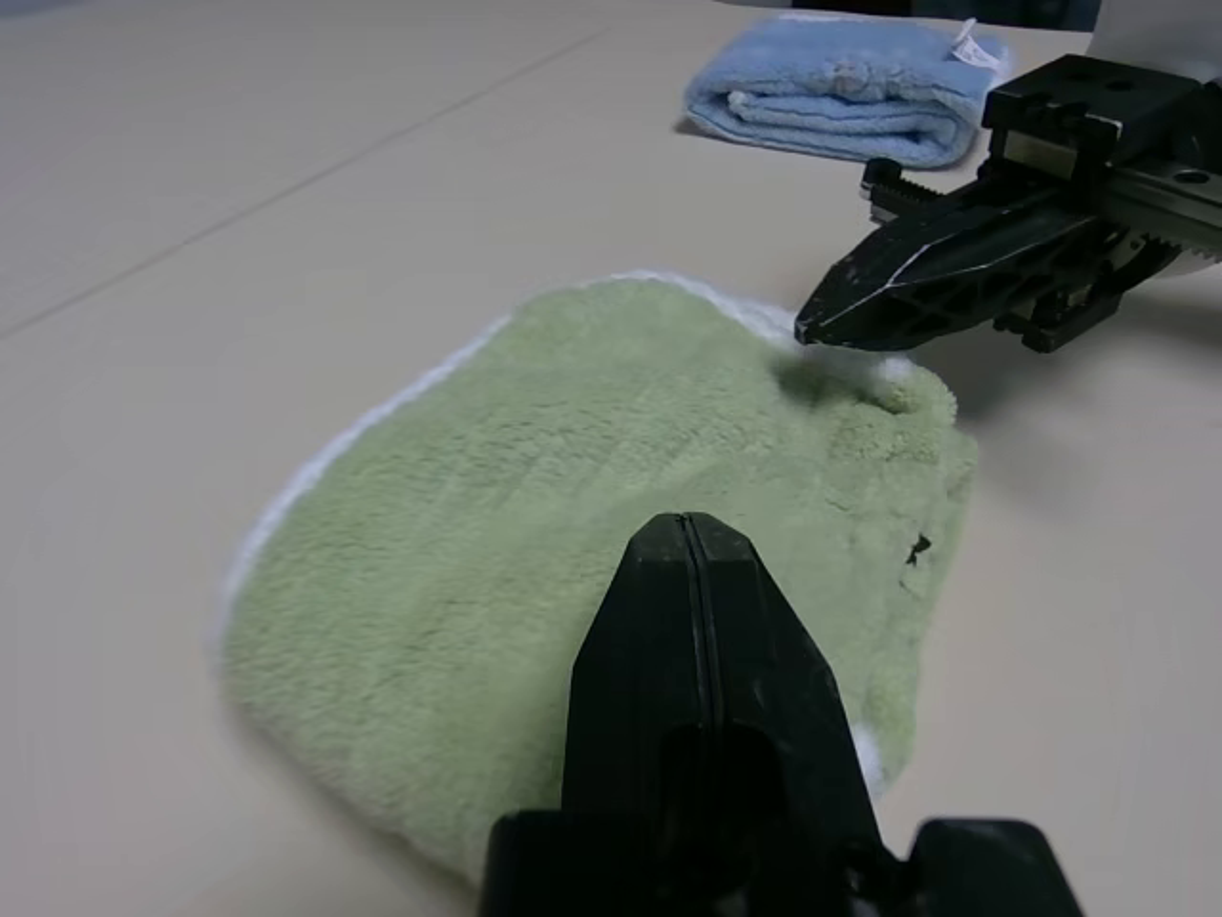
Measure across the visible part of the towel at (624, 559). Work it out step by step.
Actual span ~ 18.6 cm
Endpoints: (222, 652), (966, 482)
Span in pixels = sqrt((966 - 222)**2 + (652 - 482)**2) = 763 px
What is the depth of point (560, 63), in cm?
59.2
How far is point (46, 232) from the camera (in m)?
0.41
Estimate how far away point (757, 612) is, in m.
0.09
